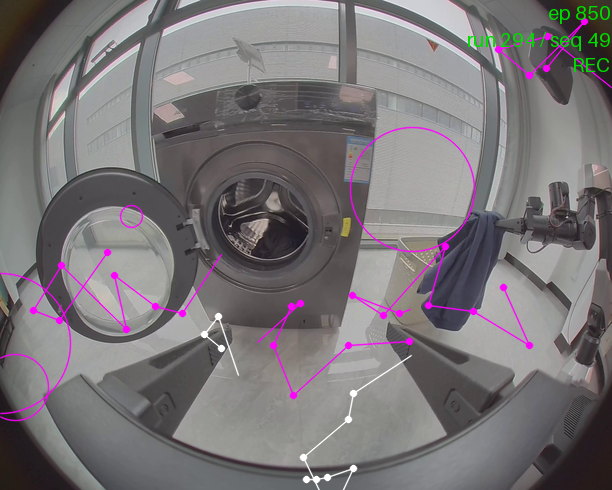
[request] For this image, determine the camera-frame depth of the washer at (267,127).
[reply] roughly 322 mm
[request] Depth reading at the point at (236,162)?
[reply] roughly 367 mm
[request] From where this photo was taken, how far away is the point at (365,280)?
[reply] roughly 982 mm
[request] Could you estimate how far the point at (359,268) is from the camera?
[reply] roughly 1084 mm
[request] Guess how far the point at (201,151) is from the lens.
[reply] roughly 340 mm
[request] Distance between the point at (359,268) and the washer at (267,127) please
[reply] roughly 983 mm
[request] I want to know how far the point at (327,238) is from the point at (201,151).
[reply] roughly 412 mm
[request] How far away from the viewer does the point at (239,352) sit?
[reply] roughly 562 mm
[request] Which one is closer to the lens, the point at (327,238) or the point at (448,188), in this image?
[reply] the point at (327,238)
